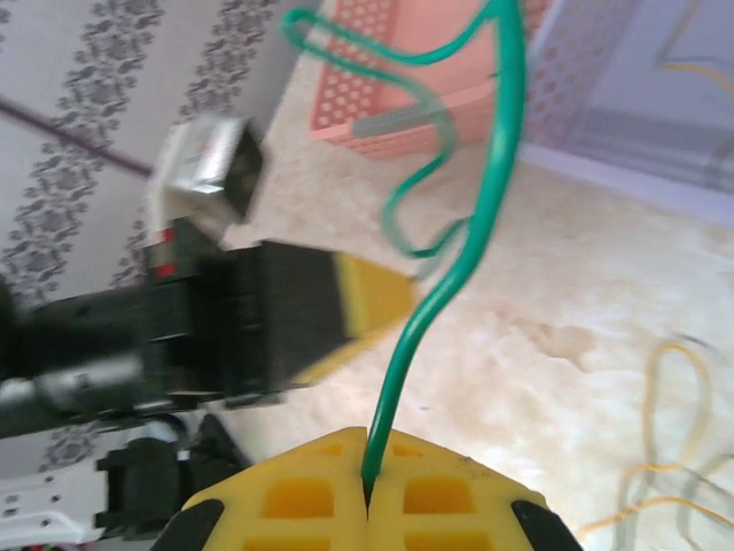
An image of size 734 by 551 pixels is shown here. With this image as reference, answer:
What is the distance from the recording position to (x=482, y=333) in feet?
1.168

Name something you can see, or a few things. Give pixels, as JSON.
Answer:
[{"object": "green cable", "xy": [459, 277]}]

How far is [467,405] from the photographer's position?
351mm

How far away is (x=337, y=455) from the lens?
0.258 feet

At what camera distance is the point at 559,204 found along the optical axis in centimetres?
33.7

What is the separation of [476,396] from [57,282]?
587 millimetres

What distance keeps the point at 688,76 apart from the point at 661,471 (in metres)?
0.250

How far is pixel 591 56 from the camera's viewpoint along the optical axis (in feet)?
1.034

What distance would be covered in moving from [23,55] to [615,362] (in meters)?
0.672

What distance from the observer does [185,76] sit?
62.4 cm

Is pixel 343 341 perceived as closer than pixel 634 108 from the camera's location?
Yes

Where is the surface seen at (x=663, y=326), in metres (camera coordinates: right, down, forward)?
(0.182, 0.028, 0.274)

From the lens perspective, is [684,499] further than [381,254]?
No

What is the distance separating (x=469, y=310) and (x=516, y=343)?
0.048 metres

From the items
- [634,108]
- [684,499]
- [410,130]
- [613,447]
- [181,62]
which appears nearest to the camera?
[684,499]

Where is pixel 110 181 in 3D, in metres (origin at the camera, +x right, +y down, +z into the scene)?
(-0.353, -0.135, 0.616)

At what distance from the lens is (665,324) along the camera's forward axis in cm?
27.4

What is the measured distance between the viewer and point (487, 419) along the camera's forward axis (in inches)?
13.25
